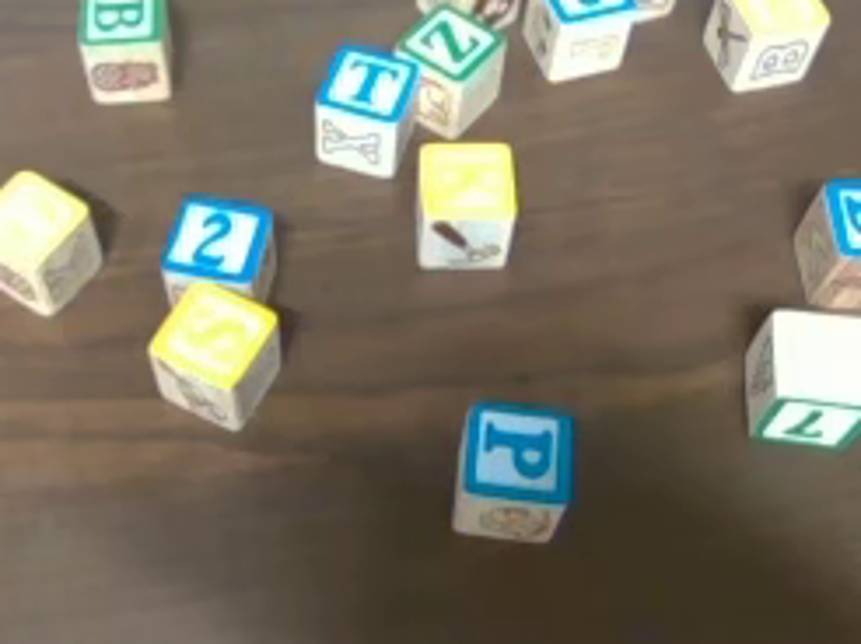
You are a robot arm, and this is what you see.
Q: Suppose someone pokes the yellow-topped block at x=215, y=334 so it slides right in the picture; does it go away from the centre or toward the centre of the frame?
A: toward the centre
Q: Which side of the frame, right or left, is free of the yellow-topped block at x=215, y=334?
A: right
